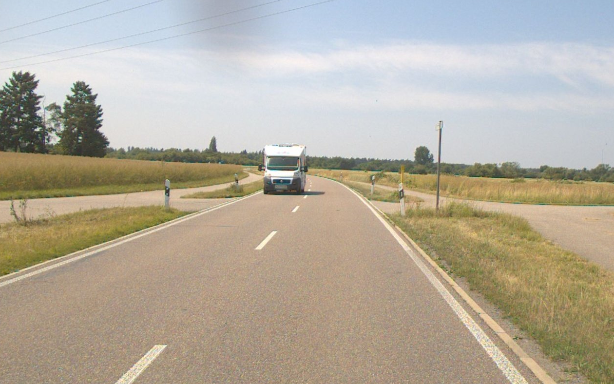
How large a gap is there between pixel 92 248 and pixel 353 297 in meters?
7.05

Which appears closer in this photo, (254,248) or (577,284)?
(577,284)

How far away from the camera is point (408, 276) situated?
443 inches

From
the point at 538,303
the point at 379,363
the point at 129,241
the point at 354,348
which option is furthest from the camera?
the point at 129,241

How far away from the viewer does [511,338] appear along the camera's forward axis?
727cm

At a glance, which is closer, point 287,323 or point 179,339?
point 179,339

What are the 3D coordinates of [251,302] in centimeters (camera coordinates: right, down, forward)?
(-62, 120, 903)

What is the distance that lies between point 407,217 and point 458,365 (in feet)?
58.7

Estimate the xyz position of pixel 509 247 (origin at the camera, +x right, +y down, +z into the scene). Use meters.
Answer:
(3.97, 1.04, 15.20)

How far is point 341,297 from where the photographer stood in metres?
9.19

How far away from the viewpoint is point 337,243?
51.5 feet

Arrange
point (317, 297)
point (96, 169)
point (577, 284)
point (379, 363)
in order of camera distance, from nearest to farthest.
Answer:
point (379, 363), point (317, 297), point (577, 284), point (96, 169)

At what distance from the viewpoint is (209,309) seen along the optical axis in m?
8.57

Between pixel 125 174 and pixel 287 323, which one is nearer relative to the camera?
pixel 287 323

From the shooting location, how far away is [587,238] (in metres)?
19.1

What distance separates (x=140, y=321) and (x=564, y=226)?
1749 centimetres

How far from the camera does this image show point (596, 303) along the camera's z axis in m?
9.02

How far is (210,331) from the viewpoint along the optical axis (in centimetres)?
751

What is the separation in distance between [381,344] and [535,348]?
1374mm

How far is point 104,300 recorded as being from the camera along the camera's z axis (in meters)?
9.21

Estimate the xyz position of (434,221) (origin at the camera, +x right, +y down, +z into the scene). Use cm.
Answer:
(367, 82, 2249)

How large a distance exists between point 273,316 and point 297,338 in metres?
0.98

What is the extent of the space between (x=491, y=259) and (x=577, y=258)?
5.48 ft
